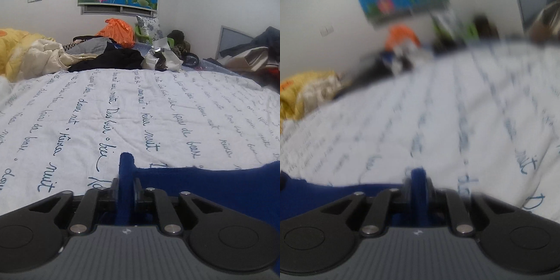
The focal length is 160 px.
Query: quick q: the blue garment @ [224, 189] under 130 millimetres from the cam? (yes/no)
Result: No.
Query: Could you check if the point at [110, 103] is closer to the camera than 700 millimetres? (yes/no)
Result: Yes.
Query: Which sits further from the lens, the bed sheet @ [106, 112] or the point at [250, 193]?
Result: bed sheet @ [106, 112]
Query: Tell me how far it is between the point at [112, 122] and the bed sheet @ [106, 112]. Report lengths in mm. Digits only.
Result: 35
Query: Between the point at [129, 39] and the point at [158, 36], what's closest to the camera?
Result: point at [129, 39]
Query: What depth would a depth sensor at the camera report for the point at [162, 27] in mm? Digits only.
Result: 2170
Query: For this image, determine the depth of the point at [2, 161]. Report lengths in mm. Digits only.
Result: 170
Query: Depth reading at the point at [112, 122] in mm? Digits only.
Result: 269
